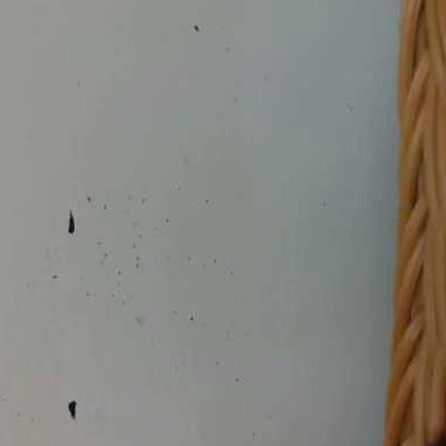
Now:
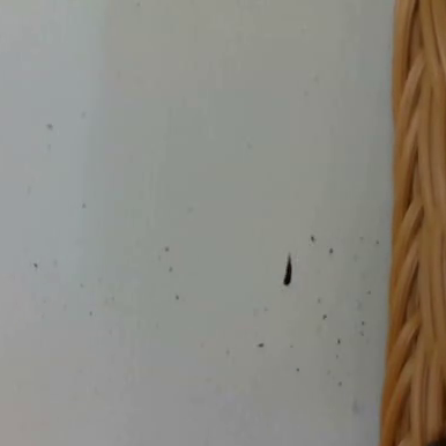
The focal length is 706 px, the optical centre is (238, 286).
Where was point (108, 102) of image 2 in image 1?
out of view
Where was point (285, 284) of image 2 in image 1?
[70, 233]
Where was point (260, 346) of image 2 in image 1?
[54, 277]
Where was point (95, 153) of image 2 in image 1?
out of view
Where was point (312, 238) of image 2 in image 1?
[88, 199]
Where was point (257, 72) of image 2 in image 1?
[31, 81]
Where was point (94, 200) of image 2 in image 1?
out of view
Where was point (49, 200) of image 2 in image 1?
out of view
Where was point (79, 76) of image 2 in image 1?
out of view
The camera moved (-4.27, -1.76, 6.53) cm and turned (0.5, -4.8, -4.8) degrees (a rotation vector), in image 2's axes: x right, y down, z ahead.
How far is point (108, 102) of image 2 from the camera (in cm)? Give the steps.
Same point in image 1: out of view, so can't triangulate
Estimated depth ≈ 13.9 cm
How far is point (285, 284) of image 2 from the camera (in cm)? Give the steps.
Same point in image 1: (70, 233)
Lens distortion: small
With the camera's turn undone = (70, 233) rotated by (-0.5, 4.8, 4.8) degrees = (136, 229)
Parallax in x = 136 - 285 = -149 px
Pixels from centre = 136 - 238 = -102 px
Depth = (focal length * move right - pixels from centre * move ahead) / parallax = (706 * (-4.27) - (-102) * 6.53) / (-149) = (-3014.62 - (-666.06)) / (-149) = -2348.56 / (-149) = 15.8 cm
